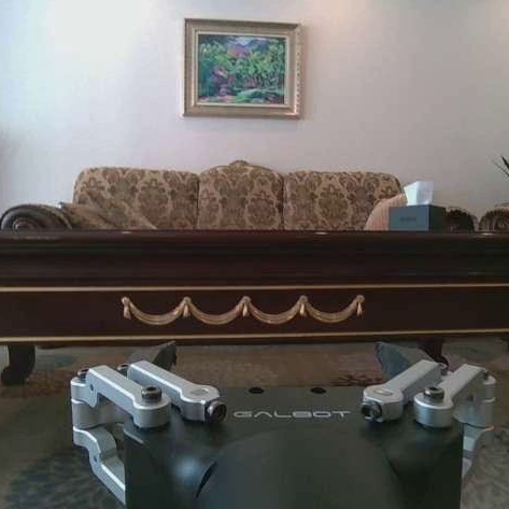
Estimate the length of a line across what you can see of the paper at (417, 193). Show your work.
Actual span ≈ 7.6 cm
Opposite edges: (405, 193), (432, 193)
Span in the image = 432 − 405 = 27 px
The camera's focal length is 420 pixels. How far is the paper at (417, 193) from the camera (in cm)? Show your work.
Distance from the camera = focal length × actual span ÷ span in the image = 420 × 7.6 ÷ 27 = 118.2 cm
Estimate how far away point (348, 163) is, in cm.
292.9
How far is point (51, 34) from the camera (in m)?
2.760
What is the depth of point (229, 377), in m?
1.511
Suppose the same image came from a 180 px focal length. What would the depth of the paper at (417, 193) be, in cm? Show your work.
Distance from the camera = focal length × actual span ÷ span in the image = 180 × 7.6 ÷ 27 = 50.7 cm
